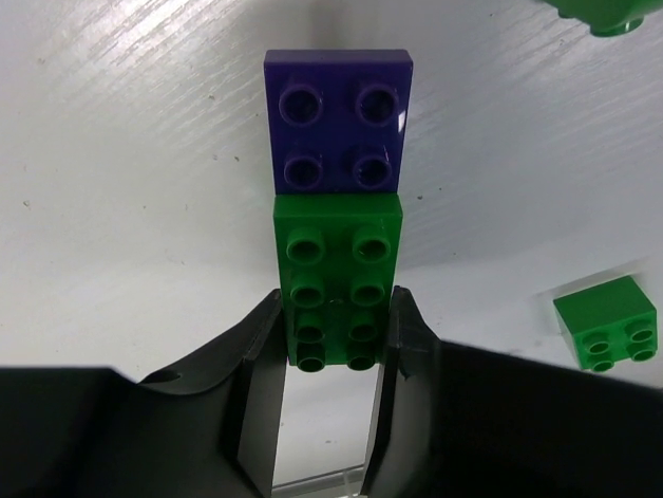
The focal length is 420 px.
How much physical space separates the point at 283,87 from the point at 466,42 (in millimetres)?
54

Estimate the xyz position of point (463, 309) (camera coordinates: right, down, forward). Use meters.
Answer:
(0.058, 0.026, 0.182)

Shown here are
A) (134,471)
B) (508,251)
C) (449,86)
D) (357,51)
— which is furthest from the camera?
(508,251)

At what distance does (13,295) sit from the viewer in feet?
0.556

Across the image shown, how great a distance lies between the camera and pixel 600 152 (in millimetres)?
132

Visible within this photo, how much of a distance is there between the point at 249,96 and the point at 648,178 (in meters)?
0.134

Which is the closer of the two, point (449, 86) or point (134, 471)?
point (134, 471)

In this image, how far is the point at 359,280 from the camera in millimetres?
110

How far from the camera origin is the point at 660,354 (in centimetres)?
21.1

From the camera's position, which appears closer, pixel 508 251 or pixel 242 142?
pixel 242 142

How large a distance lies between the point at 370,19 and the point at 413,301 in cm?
7.8

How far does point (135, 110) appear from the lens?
0.120 metres

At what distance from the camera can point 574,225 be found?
15.2 centimetres

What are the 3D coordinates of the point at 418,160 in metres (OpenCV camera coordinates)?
(0.028, -0.028, 0.133)

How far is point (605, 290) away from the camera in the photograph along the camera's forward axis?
17.1 cm

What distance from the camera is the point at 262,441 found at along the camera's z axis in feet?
0.305

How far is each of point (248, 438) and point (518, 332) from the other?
156 mm

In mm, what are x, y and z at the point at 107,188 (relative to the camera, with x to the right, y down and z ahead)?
(-74, -20, 137)

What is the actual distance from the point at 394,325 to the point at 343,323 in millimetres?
22

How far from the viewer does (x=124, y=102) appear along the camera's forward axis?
0.118m

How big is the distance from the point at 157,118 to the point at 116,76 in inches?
0.58

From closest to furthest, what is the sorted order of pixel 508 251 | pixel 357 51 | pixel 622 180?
1. pixel 357 51
2. pixel 622 180
3. pixel 508 251

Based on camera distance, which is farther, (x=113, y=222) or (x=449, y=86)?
(x=113, y=222)
